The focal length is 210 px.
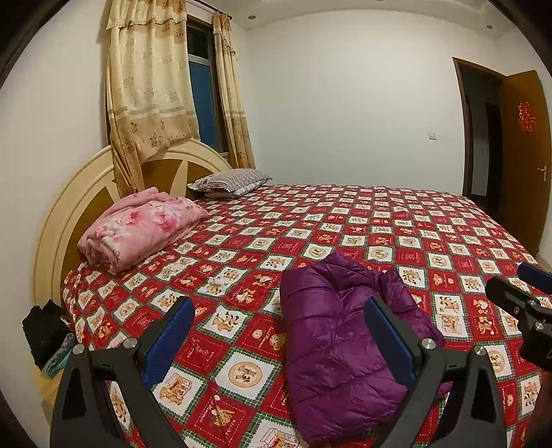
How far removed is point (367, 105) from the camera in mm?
1788

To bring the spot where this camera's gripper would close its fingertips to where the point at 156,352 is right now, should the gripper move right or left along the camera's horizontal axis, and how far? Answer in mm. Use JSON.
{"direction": "left", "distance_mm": 49}

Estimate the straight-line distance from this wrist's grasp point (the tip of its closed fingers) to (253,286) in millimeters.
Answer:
393

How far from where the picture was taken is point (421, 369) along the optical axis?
5.4cm

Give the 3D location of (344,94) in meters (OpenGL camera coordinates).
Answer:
(0.711, 1.535, -1.817)

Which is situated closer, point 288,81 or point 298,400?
point 298,400

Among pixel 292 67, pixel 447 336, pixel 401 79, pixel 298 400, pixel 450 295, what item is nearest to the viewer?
pixel 298 400

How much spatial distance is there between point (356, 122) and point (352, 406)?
2.36 metres

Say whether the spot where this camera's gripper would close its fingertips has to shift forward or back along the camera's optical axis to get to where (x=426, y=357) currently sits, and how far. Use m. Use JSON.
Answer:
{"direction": "back", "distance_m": 0.074}

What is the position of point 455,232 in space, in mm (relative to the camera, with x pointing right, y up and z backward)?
(706, 21, -629)

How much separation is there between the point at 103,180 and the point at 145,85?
0.66 metres

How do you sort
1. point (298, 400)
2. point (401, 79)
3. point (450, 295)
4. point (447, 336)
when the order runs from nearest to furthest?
1. point (298, 400)
2. point (447, 336)
3. point (450, 295)
4. point (401, 79)

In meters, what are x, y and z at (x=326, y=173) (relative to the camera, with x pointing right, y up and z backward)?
(0.539, 0.717, -2.250)

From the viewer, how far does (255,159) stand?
2459 millimetres

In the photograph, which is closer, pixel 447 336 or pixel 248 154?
pixel 447 336

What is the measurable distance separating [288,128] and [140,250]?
2.10 metres

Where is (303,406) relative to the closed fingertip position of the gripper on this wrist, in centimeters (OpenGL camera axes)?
(3.1, -17.0, -6.6)

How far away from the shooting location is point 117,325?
0.38 m

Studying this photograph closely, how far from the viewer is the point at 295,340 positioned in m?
0.28

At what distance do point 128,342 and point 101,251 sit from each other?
0.80 meters

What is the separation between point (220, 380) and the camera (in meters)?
0.27

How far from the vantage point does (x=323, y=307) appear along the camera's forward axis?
30.9cm

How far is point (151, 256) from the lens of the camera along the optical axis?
2.337 ft

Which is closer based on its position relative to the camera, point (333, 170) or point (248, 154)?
point (248, 154)

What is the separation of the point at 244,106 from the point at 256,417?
2.70 metres

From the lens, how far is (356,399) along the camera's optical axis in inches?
7.03

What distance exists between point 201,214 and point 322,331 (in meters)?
0.88
